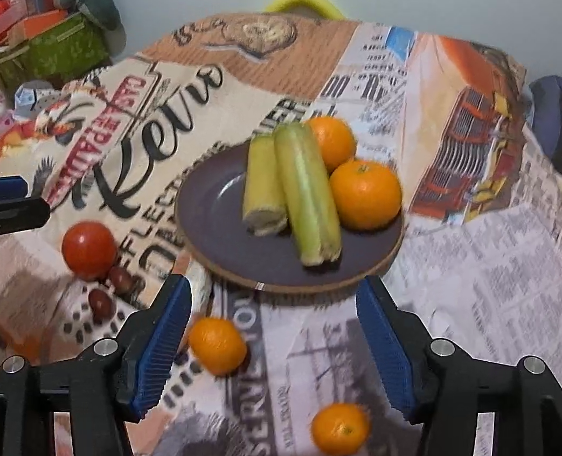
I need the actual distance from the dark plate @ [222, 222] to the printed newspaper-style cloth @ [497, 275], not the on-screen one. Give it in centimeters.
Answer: Around 23.6cm.
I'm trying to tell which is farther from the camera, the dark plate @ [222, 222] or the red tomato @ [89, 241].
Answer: The dark plate.
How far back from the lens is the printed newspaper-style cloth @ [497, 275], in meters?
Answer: Around 0.231m.
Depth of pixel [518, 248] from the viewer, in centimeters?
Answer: Around 24.3cm.
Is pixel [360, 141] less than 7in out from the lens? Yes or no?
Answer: No.
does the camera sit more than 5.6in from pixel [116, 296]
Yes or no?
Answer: Yes.
